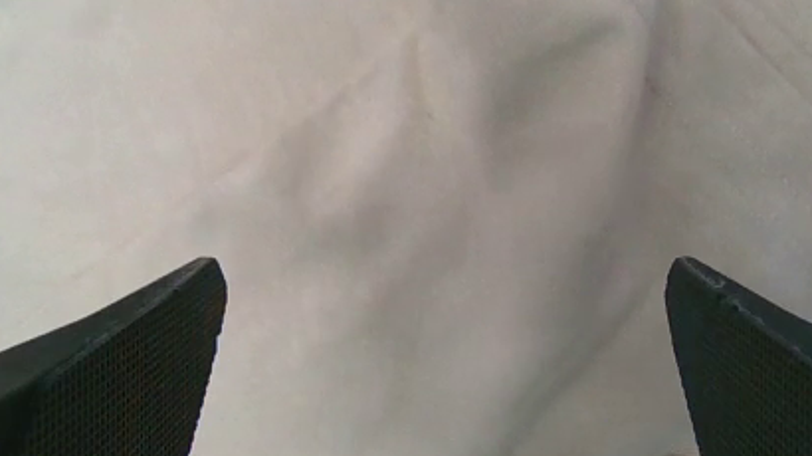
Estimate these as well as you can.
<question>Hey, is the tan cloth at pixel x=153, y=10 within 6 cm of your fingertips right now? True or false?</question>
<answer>false</answer>
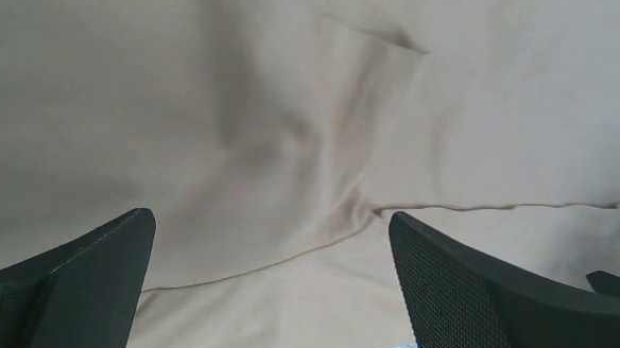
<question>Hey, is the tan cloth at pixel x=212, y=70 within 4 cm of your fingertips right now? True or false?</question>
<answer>false</answer>
